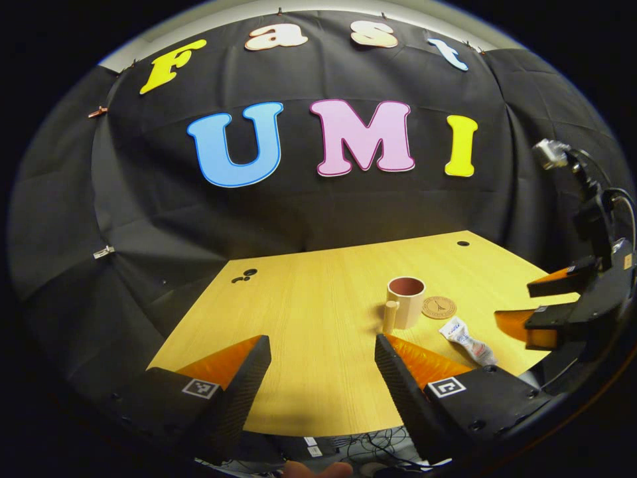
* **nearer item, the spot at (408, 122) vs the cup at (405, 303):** the cup at (405, 303)
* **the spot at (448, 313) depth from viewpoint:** 389 mm
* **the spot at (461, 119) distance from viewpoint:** 574 mm
